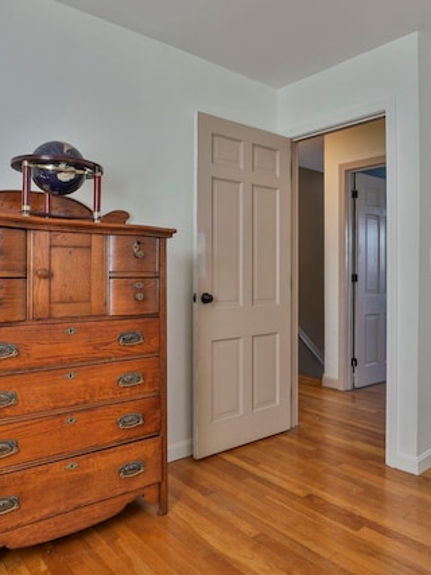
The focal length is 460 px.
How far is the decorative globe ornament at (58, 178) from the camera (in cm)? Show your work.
Endpoints: (58, 140), (58, 195)
Real span ≈ 22.4 cm
Apparent span = 195 − 140 = 55 px
Distance = focal length × real span / apparent span = 460 × 22.4 / 55 = 187.3 cm
